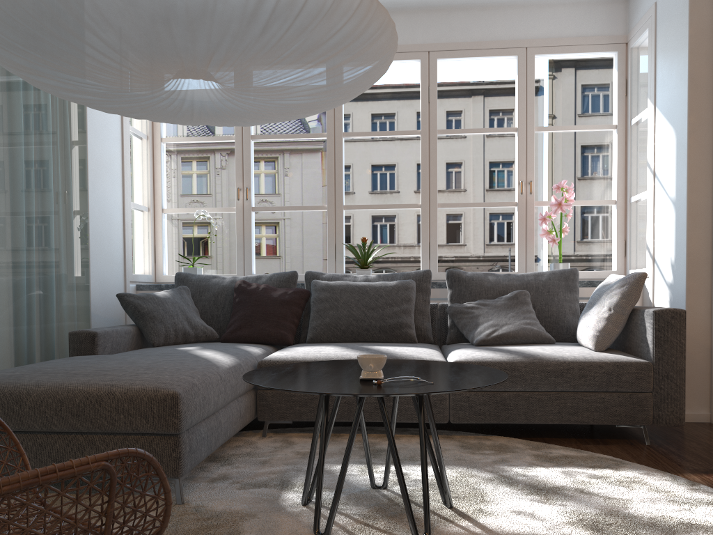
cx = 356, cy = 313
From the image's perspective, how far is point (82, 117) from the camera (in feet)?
12.0

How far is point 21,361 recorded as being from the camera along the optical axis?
307 centimetres

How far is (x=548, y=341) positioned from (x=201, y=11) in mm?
2506

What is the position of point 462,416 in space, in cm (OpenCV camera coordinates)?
(51, 50, 299)

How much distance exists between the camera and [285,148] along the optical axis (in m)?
60.6

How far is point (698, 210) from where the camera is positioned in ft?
11.2

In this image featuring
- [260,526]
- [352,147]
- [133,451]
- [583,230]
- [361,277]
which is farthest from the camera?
[352,147]

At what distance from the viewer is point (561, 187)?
163 inches

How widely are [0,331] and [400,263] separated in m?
57.0

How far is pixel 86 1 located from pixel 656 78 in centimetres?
344

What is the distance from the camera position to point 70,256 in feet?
11.5

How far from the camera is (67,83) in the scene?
7.01 feet

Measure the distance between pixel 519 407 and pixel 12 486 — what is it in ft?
7.85

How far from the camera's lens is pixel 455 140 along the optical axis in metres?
57.1

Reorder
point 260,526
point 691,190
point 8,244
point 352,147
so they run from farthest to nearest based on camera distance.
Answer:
point 352,147 → point 691,190 → point 8,244 → point 260,526

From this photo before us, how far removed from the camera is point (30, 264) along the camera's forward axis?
3.15 metres

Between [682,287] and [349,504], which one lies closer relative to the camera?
[349,504]

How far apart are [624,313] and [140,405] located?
2336 mm

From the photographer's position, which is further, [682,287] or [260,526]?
[682,287]

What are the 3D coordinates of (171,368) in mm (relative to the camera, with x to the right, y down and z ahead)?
(-743, 218, 2476)

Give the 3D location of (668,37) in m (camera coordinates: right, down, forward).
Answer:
(1.85, -1.64, 3.65)

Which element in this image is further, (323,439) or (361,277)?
(361,277)

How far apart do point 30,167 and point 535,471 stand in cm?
284
